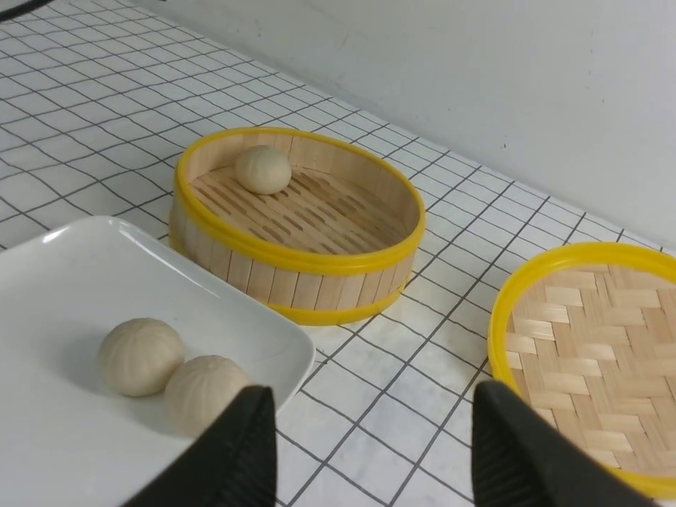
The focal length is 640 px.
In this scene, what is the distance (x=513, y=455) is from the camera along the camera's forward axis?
0.091m

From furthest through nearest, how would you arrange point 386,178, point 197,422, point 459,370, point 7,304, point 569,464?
point 386,178, point 459,370, point 7,304, point 197,422, point 569,464

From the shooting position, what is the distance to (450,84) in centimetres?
83.2

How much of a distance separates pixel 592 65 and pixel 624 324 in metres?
0.349

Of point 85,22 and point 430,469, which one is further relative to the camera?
point 85,22

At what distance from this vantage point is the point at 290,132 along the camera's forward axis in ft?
2.127

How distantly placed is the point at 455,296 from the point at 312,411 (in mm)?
208

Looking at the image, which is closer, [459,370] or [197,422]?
[197,422]

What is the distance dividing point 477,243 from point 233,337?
311mm

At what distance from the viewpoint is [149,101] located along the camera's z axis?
78.9 cm

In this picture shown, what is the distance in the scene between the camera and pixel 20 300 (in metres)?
0.461

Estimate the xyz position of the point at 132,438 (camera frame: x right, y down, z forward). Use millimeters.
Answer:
(-124, 111, 386)

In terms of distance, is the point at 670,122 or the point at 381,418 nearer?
the point at 381,418

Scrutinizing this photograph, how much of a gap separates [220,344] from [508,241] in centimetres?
36.4

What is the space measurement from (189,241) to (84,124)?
0.279 metres

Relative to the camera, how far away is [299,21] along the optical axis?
3.029ft

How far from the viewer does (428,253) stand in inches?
25.10

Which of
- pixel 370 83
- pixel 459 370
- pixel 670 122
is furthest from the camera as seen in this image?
pixel 370 83

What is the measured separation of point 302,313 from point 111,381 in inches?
6.10

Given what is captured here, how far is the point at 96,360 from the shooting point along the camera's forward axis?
43.0cm

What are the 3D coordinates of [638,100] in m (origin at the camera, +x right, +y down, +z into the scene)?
(0.337, -0.172, 0.719)

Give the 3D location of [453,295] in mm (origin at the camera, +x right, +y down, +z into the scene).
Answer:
(106, 39, 584)

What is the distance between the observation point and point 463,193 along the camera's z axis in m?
0.763
